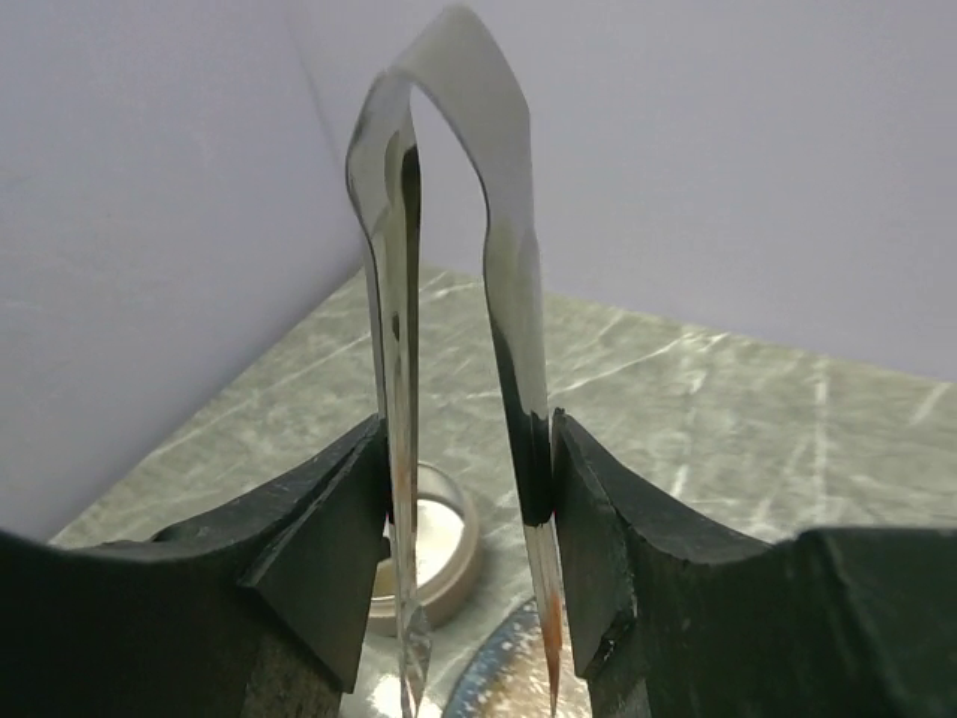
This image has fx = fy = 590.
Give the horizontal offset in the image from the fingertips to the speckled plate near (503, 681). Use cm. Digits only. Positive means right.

+1.4

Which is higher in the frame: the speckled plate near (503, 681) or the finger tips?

the finger tips

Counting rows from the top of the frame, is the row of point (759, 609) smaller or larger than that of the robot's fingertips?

larger

